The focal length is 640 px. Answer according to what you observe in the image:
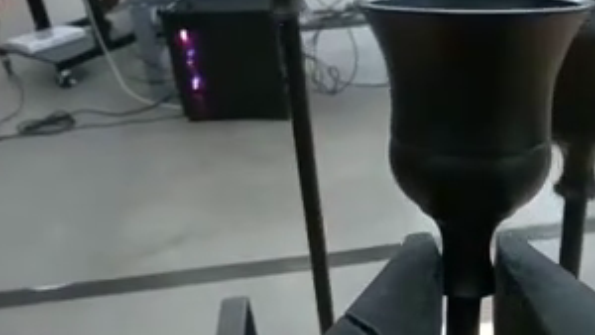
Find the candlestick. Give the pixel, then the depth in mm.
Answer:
(475, 123), 85 mm

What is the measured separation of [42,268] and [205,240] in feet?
1.589

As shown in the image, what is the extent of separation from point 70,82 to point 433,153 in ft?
11.426

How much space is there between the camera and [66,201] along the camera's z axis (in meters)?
2.414

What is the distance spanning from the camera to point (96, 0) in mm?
3258

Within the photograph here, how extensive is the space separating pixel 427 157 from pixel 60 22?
3943 millimetres

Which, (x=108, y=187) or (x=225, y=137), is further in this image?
(x=225, y=137)

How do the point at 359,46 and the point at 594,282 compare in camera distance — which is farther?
the point at 359,46

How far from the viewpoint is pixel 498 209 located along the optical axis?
90 mm

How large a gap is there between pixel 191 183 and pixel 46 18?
1803 mm

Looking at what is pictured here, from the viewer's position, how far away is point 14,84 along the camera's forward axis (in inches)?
135.23

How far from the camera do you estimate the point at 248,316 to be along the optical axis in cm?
26.8

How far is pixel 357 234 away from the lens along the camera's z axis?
200.8cm

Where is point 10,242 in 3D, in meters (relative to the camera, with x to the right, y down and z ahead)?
(-0.904, 0.242, 2.237)

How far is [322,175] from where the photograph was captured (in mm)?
2336

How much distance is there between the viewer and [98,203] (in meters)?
2.373

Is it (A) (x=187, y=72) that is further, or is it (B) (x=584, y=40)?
(A) (x=187, y=72)

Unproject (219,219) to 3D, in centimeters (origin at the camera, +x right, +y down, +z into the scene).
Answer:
(-24.5, 16.9, 218.2)
